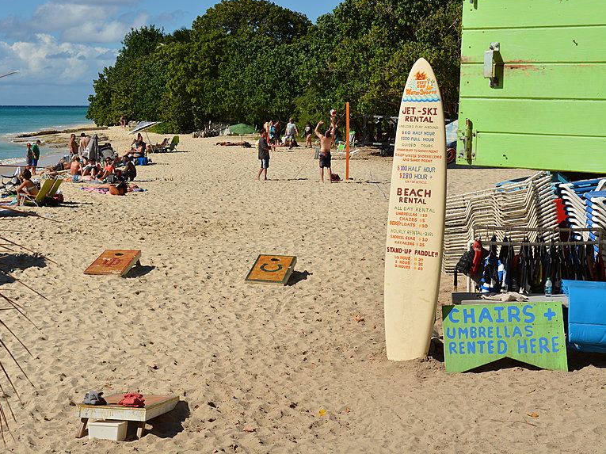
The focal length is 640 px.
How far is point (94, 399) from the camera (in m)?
5.859
